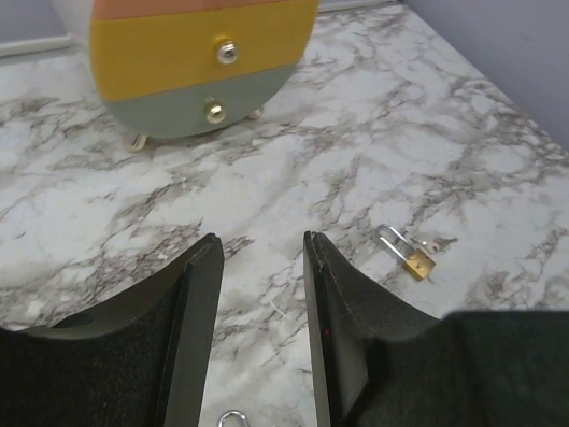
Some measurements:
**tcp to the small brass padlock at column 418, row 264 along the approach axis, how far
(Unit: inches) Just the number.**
5.8

